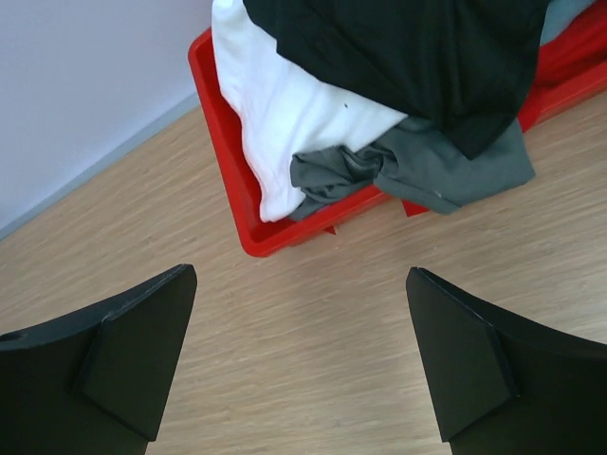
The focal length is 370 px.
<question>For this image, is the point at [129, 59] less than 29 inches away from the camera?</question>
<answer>yep</answer>
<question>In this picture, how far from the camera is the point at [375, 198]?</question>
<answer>about 12.3 inches</answer>
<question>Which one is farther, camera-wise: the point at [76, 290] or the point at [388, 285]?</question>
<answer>the point at [76, 290]</answer>
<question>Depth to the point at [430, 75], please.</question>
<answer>about 9.6 inches</answer>
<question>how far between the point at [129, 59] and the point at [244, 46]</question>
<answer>about 8.5 inches</answer>
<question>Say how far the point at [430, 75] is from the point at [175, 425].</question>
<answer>about 19.3 inches</answer>
